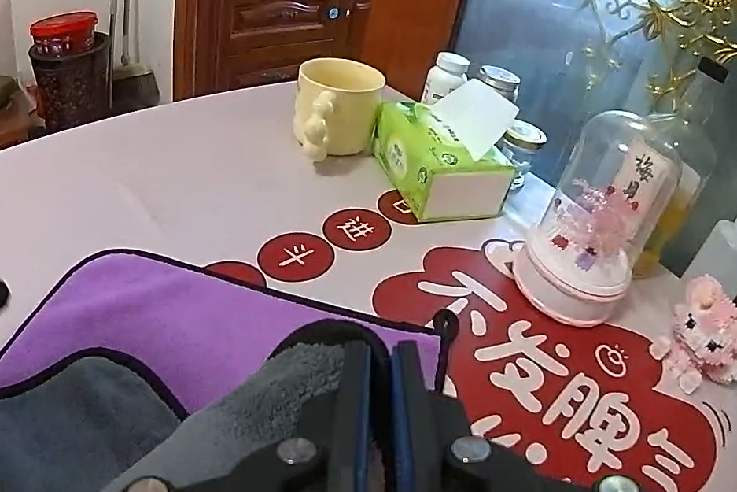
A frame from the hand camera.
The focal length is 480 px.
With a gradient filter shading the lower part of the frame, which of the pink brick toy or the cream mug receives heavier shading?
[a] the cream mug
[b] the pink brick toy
[b]
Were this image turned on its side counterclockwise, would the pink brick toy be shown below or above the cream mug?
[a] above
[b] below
[a]
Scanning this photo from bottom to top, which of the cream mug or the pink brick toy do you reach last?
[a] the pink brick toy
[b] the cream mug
[b]
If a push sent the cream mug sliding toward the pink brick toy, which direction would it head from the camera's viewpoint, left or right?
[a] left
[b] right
[b]
